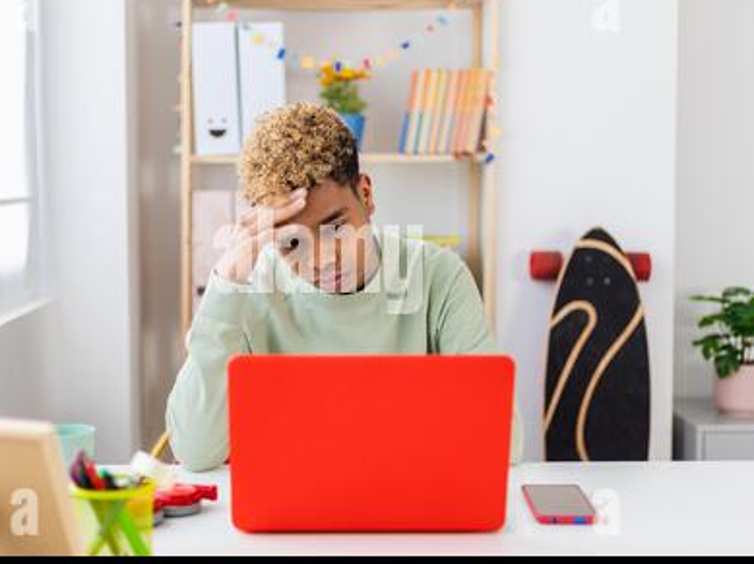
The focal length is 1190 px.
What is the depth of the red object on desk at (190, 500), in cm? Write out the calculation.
Opposite edges: (155, 499), (217, 499)
Real size ~ 8.7 cm
Size in the image = 217 - 155 = 62 px
Distance from the camera = focal length * real size / size in the image = 1190 * 8.7 / 62 = 167.0 cm
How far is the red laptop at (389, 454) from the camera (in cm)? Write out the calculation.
Opposite edges: (228, 442), (511, 442)
Real size ~ 34.4 cm
Size in the image = 511 - 228 = 283 px
Distance from the camera = focal length * real size / size in the image = 1190 * 34.4 / 283 = 144.7 cm
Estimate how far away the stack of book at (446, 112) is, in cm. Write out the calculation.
Opposite edges: (406, 111), (487, 111)
Real size ~ 23.0 cm
Size in the image = 487 - 406 = 81 px
Distance from the camera = focal length * real size / size in the image = 1190 * 23.0 / 81 = 337.9 cm
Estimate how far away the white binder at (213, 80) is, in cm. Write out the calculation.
Opposite edges: (213, 21), (218, 154)
Real size ~ 37.4 cm
Size in the image = sqrt((218 - 213)**2 + (154 - 21)**2) = 133 px
Distance from the camera = focal length * real size / size in the image = 1190 * 37.4 / 133 = 334.6 cm
